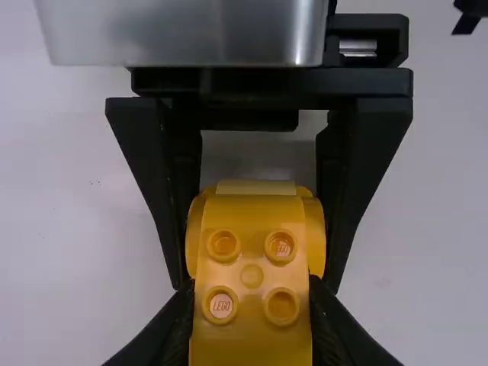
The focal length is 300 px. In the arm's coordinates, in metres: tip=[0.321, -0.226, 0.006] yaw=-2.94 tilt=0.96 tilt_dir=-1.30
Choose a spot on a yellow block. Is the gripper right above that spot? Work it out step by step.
Yellow block: at (255, 244)
Spot straight below the gripper: (252, 293)
Gap right in the image ≈ 0.002 m
Gap up in the image ≈ 0.012 m
Image right, in the arm's axes = (cos(yaw), sin(yaw)) = (cos(-2.94), sin(-2.94)) = (-0.980, -0.200)
Image up, in the arm's axes = (-sin(yaw), cos(yaw)) = (0.200, -0.980)
Move = gap right × image right + gap up × image up = 0.002 × (-0.980, -0.200) + 0.012 × (0.200, -0.980) = (0.000, -0.012) m
New position = tip + move = (0.321, -0.226) + (0.000, -0.012) = (0.321, -0.238) m
Length of the move = √(0.000² + (-0.012)²) = 0.012 m
Lined up (within 0.02 m)? 0.012 < 0.02, so yes
